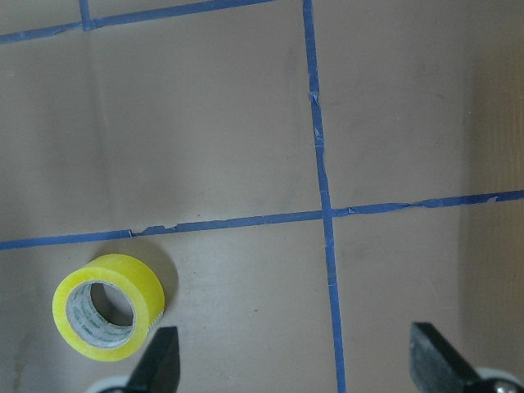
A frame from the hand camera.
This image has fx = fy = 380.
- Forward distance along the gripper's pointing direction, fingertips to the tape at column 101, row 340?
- 0.26 m.
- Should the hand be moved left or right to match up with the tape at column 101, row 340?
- Left.
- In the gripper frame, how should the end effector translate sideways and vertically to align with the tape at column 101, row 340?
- 0.20 m to the left, 0.13 m down.
